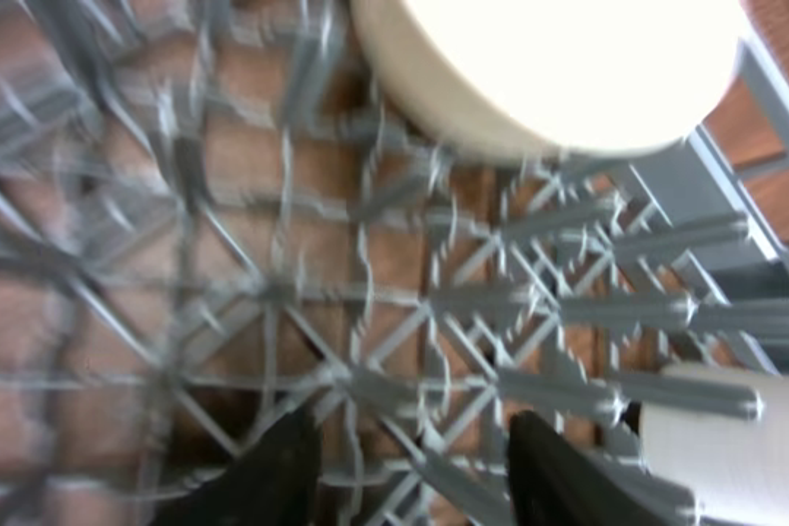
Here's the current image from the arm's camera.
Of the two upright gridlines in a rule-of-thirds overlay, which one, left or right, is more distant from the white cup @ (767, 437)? left
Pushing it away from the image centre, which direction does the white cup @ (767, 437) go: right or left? right
